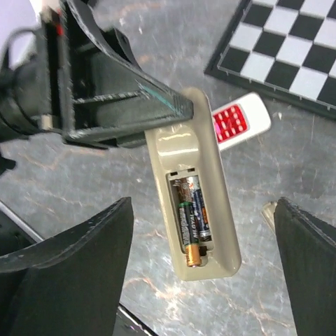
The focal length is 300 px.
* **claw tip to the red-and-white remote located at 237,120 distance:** 26 cm
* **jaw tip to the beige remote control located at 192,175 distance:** 5 cm
